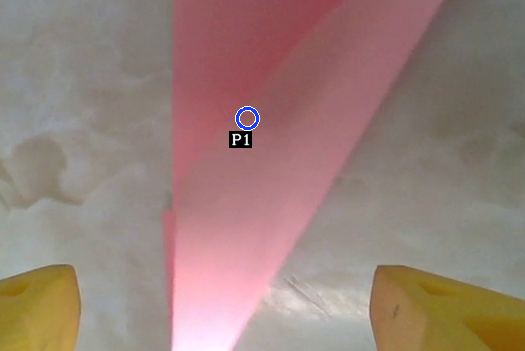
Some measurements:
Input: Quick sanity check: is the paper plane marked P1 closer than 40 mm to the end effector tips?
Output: No.
